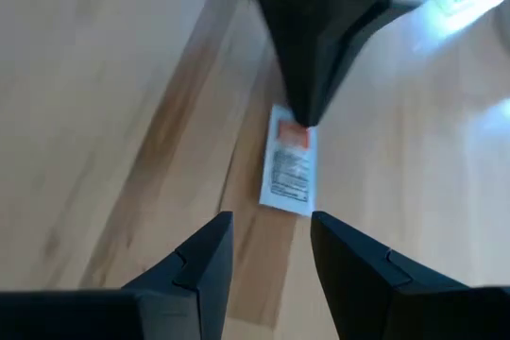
Tell me how the hand must move, in its own frame, to be at the white packet. Give it in centimeters. A rough figure will do.
Answer: right by 2, up by 0, forward by 7
